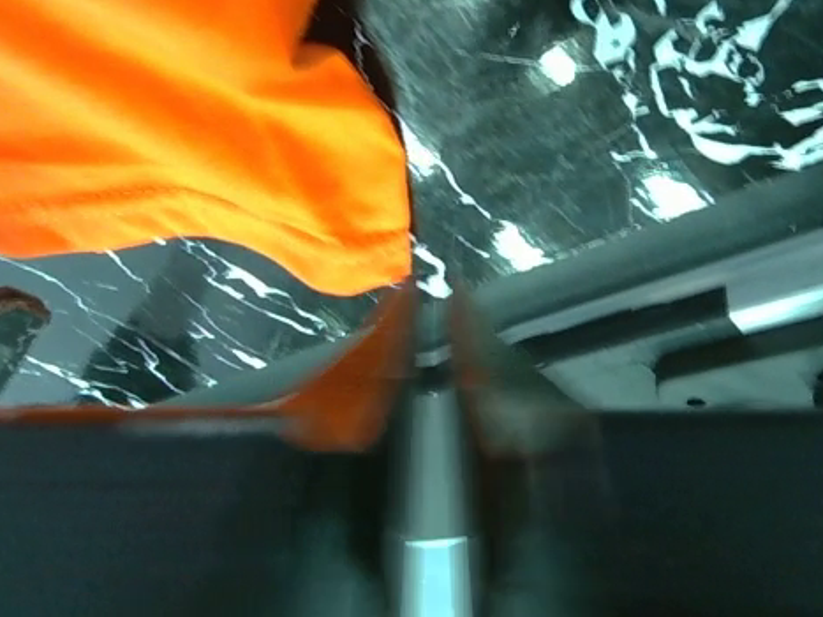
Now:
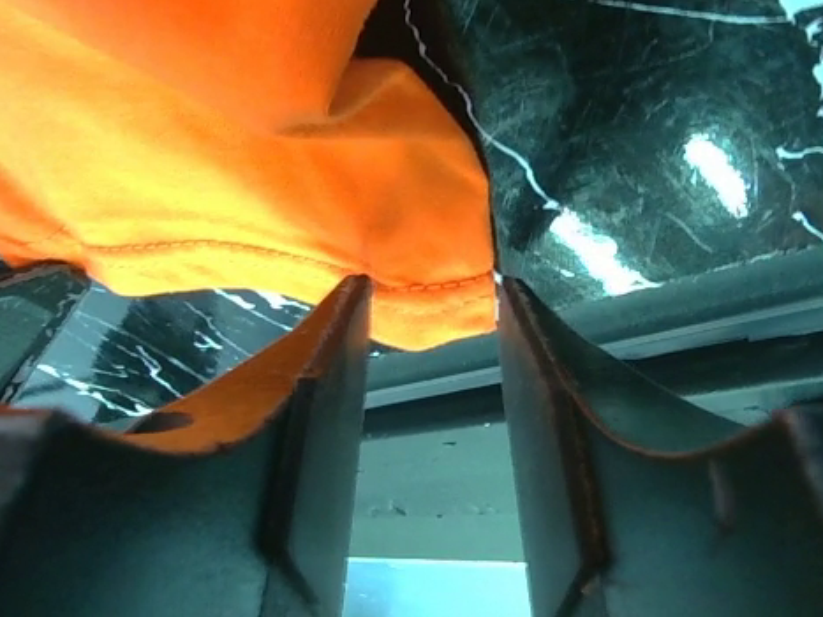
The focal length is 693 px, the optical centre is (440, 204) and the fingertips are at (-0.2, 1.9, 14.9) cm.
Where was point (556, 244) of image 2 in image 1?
[473, 230]
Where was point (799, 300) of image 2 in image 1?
[663, 275]
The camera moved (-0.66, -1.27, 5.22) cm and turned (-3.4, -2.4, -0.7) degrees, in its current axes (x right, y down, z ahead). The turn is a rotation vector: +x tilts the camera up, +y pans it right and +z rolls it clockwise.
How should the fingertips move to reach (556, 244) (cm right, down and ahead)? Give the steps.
Match in image 1: (473, 230)
Lens distortion: small
Without the rotation = (473, 230) rotated by (3.4, 2.4, 0.7) degrees = (502, 189)
Shift in y = 189 - 244 = -55 px
Pixels from centre = 189 - 204 = -15 px
Depth = (focal length * move down - pixels from centre * move ahead) / shift = (693 * (-1.27) - (-15) * 5.22) / (-55) = (-880.11 - (-78.3)) / (-55) = -801.81 / (-55) = 14.6 cm
Right of the camera = (x - centre x) * depth / focal length = (556 - 440) * 14.6 / 693 = 2.4 cm
Down from the camera = (y - centre y) * depth / focal length = (244 - 204) * 14.6 / 693 = 0.8 cm
Offset = (right, down, depth) - fingertips = (2.4, 0.8, 14.6) - (-0.2, 1.9, 14.9) = (2.6, -1.1, -0.3) cm
Between the fingers? maybe
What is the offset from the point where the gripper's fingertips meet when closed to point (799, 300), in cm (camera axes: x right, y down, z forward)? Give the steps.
Match in image 1: (663, 275)
Lens distortion: small
Without the rotation = (663, 275) rotated by (3.4, 2.4, 0.7) degrees = (694, 237)
Shift in x = 694 - 799 = -105 px
Pixels from centre = 694 - 440 = 254 px
Depth = (focal length * move right - pixels from centre * move ahead) / shift = (693 * (-0.66) - 254 * 5.22) / (-105) = (-457.38 - 1325.88) / (-105) = -1783.26 / (-105) = 17.0 cm
Right of the camera = (x - centre x) * depth / focal length = (799 - 440) * 17.0 / 693 = 8.8 cm
Down from the camera = (y - centre y) * depth / focal length = (300 - 204) * 17.0 / 693 = 2.4 cm
Offset = (right, down, depth) - fingertips = (8.8, 2.4, 17.0) - (-0.2, 1.9, 14.9) = (9.0, 0.5, 2.1) cm
Between the fingers? no
